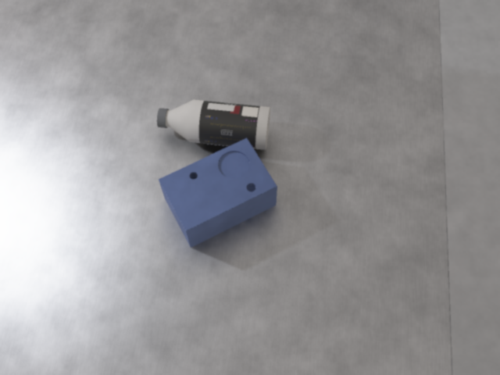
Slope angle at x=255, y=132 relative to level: 46 degrees
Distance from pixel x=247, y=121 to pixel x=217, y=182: 11 cm
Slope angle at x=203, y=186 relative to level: 0 degrees
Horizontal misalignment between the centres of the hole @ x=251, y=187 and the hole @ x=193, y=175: 8 cm
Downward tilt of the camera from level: 63 degrees
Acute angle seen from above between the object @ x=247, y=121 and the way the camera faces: 81 degrees
